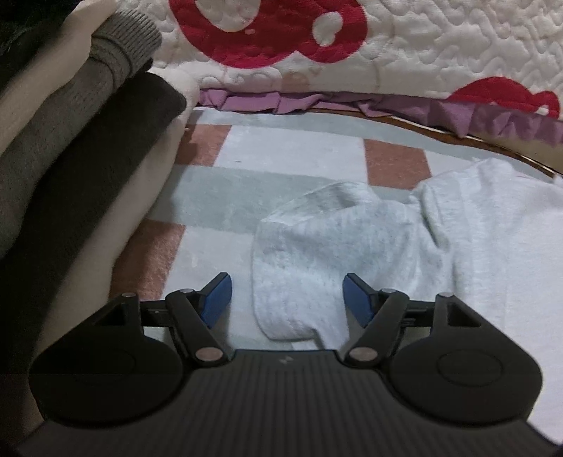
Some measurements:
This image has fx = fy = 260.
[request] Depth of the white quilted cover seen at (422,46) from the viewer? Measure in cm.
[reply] Around 19.6 cm.
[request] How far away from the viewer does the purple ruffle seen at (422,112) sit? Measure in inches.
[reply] Roughly 10.1 in.
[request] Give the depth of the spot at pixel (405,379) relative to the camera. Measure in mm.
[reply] Around 48 mm.
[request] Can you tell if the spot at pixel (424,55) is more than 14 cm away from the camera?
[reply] Yes
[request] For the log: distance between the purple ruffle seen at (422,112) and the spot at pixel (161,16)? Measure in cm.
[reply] That's roughly 32.4 cm.
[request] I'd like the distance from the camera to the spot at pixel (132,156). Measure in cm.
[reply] Maybe 15.2 cm.
